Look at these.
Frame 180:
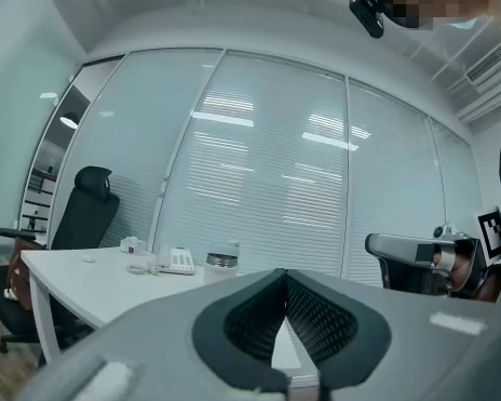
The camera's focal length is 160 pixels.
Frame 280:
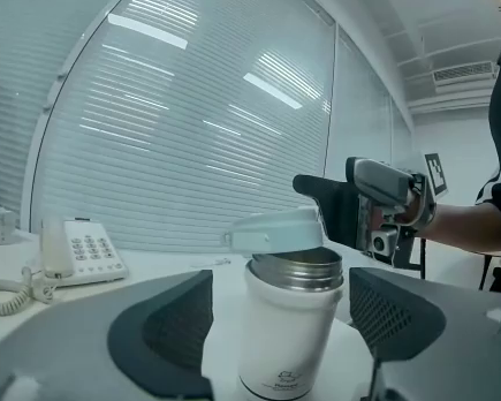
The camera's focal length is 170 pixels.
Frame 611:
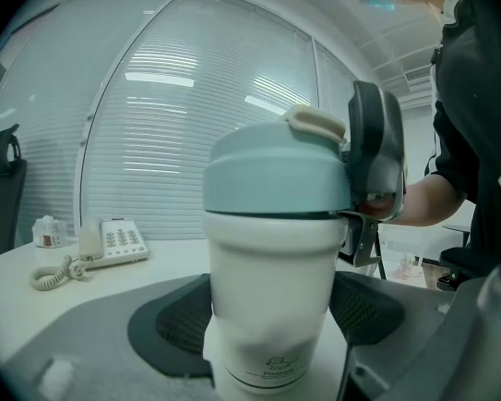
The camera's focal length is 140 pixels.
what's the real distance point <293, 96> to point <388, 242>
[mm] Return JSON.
{"estimate_mm": 1617}
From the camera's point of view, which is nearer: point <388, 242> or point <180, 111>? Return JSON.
{"estimate": "point <180, 111>"}
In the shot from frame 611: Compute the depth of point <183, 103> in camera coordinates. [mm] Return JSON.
{"estimate_mm": 484}
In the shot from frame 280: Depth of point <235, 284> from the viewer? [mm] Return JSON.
{"estimate_mm": 410}
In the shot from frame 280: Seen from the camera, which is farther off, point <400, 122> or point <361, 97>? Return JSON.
{"estimate": "point <400, 122>"}
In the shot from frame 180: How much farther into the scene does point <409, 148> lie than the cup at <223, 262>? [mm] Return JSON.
{"estimate_mm": 565}
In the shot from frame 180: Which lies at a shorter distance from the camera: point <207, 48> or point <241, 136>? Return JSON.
{"estimate": "point <241, 136>"}
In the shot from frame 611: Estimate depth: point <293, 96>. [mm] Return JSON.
{"estimate_mm": 684}
